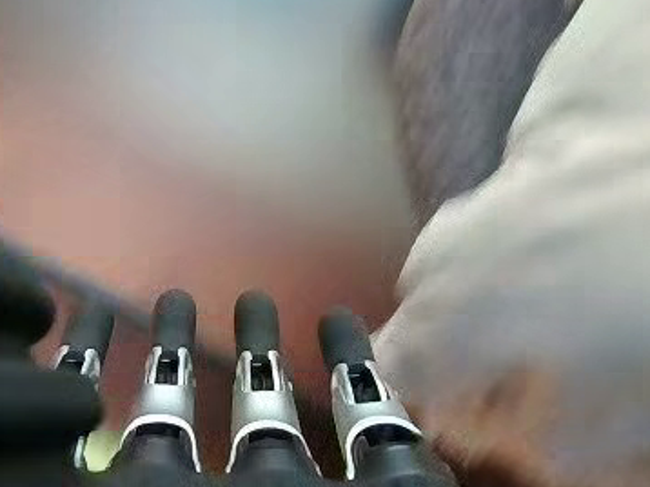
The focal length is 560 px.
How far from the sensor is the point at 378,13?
2.447ft

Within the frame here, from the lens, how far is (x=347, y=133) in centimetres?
81.3

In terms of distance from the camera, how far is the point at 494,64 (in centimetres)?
49.7

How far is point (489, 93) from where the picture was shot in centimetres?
48.5

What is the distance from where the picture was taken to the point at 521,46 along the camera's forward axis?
0.504 meters
